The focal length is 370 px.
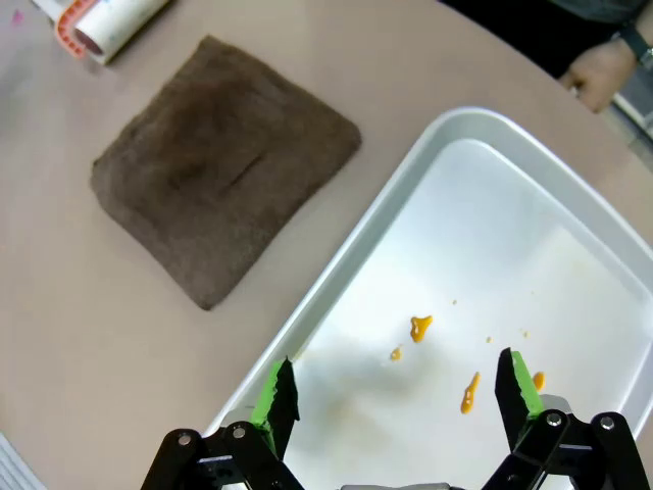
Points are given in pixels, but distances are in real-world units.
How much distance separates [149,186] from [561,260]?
0.315 meters

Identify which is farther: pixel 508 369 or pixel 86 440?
pixel 86 440

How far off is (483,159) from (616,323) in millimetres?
182

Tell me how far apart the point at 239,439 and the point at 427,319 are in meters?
0.184

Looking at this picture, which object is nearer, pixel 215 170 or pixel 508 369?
pixel 508 369

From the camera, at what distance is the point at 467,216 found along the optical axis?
255 millimetres

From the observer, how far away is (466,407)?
233 mm

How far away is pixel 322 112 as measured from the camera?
0.845ft

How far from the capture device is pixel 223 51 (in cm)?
26.2

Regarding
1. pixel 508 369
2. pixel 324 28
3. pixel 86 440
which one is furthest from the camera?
pixel 324 28

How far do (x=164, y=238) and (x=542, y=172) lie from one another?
28.7cm

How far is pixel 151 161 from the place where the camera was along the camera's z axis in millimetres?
246

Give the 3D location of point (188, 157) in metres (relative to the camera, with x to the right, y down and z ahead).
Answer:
(-0.096, -0.071, 0.251)

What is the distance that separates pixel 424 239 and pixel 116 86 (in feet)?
0.972

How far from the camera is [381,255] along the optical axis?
25.1 cm

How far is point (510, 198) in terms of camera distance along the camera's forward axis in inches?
10.12

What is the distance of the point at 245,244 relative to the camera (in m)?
0.243

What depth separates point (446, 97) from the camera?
0.890ft

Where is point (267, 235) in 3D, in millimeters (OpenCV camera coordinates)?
(-36, -14, 249)

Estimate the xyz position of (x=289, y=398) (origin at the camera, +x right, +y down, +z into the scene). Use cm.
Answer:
(-1.1, 4.8, 11.8)

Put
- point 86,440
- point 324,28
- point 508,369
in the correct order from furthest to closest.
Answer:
point 324,28
point 86,440
point 508,369

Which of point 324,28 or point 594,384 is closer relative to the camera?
point 594,384

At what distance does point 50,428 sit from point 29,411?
0.095 ft
